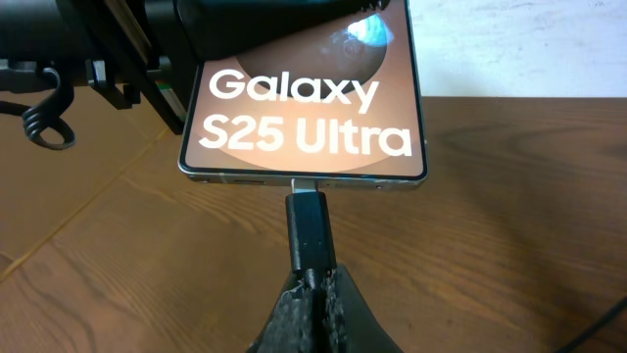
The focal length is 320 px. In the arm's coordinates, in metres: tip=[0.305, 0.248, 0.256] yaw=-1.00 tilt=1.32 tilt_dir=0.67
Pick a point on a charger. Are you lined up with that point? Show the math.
Charger: at (309, 230)
Spot straight below the gripper: (310, 291)
Error right in the image ≈ 0.005 m
Error up in the image ≈ 0.010 m
Image right, in the arm's axes = (cos(yaw), sin(yaw)) = (cos(-1.00), sin(-1.00)) = (0.540, -0.841)
Image up, in the arm's axes = (-sin(yaw), cos(yaw)) = (0.841, 0.540)
Move = error right · image right + error up · image up = 0.005 · (0.540, -0.841) + 0.010 · (0.841, 0.540) = (0.011, 0.001) m
Target = tip + move = (0.305, 0.248) + (0.011, 0.001) = (0.316, 0.249) m
Length of the move = √(0.011² + 0.001²) = 0.011 m
Lined up (within 0.02 m)? 0.011 < 0.02, so yes
